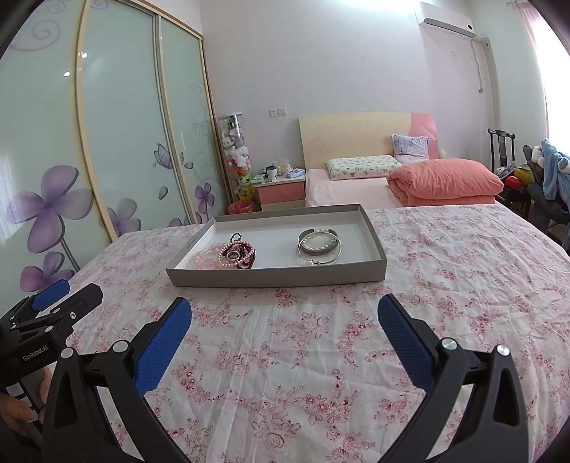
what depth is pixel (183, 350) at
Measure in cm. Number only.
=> 21.7
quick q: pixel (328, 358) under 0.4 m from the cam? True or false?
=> true
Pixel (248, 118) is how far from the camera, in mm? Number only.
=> 2142
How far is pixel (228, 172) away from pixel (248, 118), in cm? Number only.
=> 65.3
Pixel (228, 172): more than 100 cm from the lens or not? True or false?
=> true
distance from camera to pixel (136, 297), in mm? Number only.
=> 316
